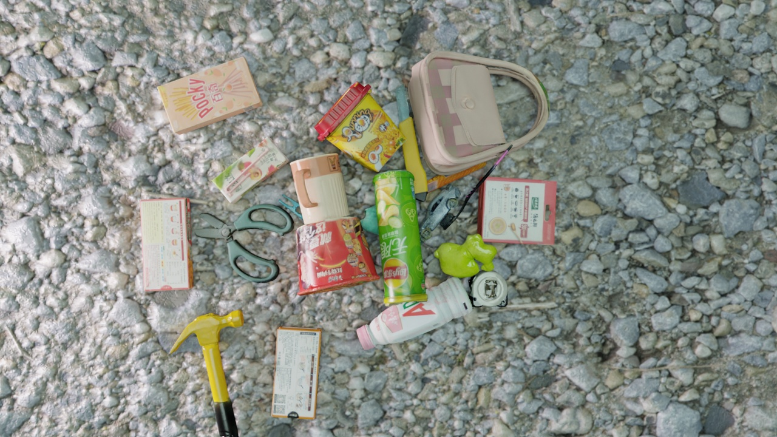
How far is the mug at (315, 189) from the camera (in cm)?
92.1
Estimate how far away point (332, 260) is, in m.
0.861
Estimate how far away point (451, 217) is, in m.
0.943
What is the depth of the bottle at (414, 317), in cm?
95.2
